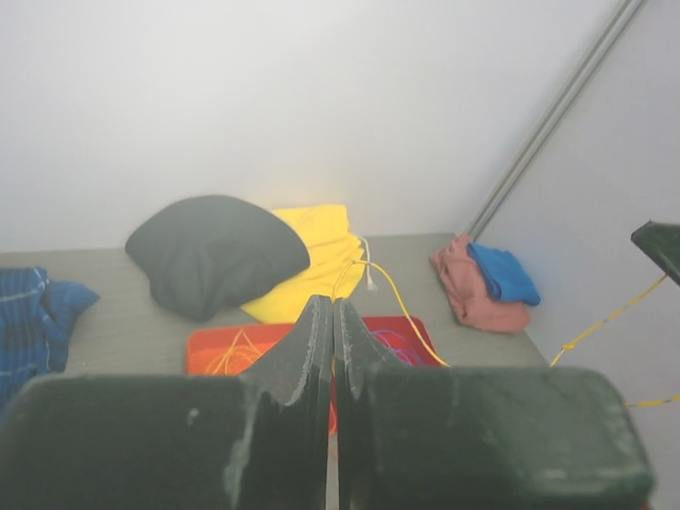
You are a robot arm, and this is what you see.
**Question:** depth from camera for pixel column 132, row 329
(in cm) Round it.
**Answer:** approximately 63 cm

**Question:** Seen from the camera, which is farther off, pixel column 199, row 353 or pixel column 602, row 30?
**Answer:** pixel column 602, row 30

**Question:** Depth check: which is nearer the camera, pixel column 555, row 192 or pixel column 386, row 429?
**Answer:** pixel column 386, row 429

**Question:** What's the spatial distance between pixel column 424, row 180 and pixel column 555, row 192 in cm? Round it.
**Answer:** approximately 27 cm

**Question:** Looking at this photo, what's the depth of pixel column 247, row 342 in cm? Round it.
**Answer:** approximately 66 cm

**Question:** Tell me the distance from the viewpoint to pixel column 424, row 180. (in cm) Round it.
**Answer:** approximately 88 cm

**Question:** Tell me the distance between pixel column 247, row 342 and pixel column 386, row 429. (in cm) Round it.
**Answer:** approximately 65 cm

